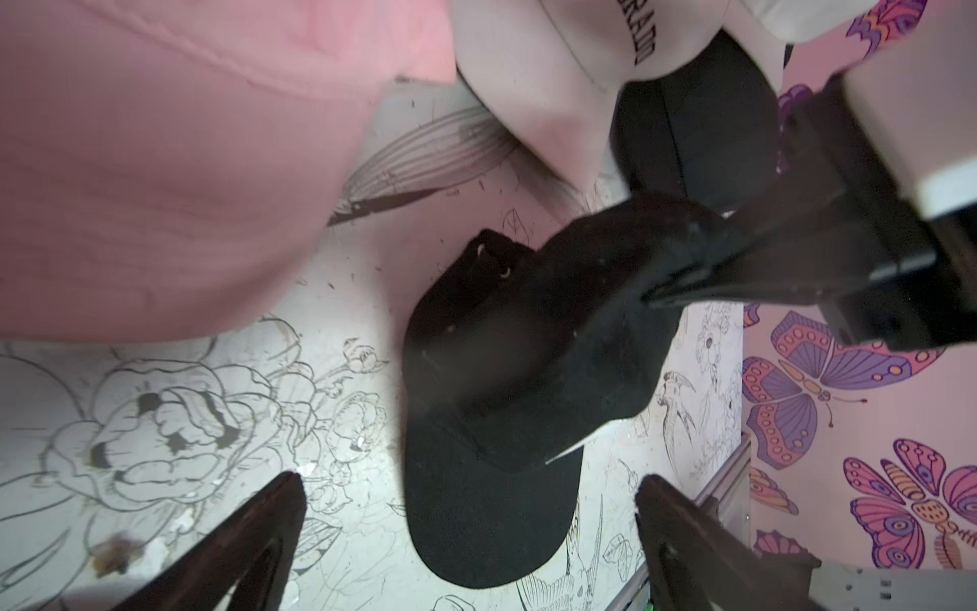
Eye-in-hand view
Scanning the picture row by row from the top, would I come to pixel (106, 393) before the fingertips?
Yes.
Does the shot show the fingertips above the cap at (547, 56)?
No.
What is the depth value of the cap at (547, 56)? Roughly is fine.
22 centimeters.
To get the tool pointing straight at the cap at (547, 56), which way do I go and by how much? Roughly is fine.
5 centimeters to the right and 12 centimeters up, then it's aligned.
